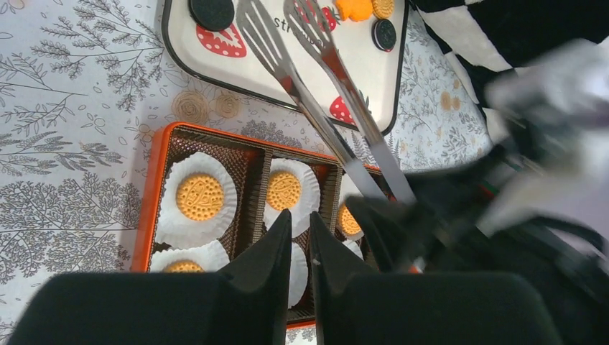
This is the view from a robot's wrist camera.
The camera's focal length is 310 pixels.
Operator: In centimetres, what is the displacement from the camera's optical center to the white fluted paper cup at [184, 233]? Use the axes x right, y down, z forward.
Robot: (-12.3, 5.8, 31.1)
